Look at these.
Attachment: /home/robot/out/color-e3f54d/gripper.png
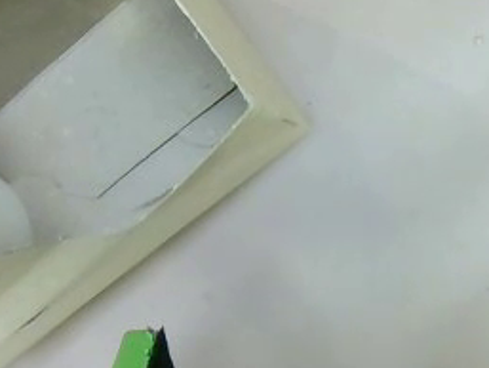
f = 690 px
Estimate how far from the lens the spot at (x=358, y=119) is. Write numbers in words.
two hundred thirty-nine millimetres

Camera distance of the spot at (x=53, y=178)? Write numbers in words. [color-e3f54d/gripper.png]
two hundred seventy millimetres

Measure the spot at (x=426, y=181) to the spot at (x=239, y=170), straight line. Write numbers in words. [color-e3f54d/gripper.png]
sixty-six millimetres

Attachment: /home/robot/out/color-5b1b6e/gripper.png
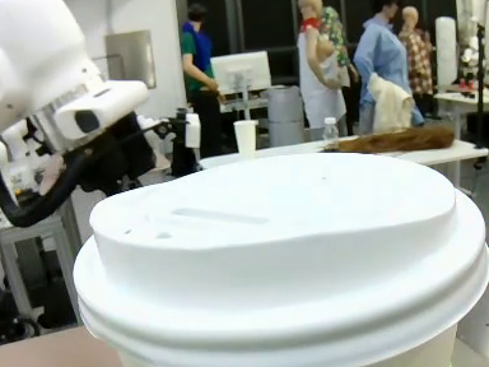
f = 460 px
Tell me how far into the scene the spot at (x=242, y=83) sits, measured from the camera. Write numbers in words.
five thousand nineteen millimetres

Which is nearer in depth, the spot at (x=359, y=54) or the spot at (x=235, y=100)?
the spot at (x=359, y=54)

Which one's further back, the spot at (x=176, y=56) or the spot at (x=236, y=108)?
the spot at (x=176, y=56)

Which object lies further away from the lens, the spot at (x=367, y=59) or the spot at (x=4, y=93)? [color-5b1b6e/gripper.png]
the spot at (x=367, y=59)

